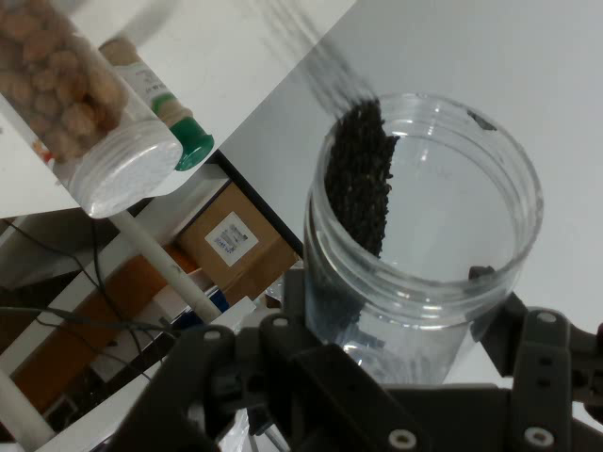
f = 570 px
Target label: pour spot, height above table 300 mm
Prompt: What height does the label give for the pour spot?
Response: The label gives a height of 300 mm above the table.

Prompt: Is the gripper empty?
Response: No, it isn't.

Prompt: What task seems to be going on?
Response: Pouring dark granules from a jar

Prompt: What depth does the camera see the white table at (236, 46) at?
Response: 0.572 m from the camera.

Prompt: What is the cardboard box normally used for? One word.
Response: Packaging

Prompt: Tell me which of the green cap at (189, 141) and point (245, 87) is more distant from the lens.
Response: That would be point (245, 87).

